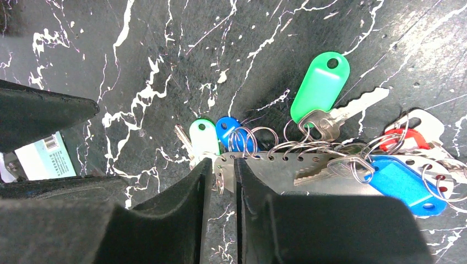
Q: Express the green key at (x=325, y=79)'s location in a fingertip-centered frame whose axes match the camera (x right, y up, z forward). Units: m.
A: (0.060, 0.049, -0.013)
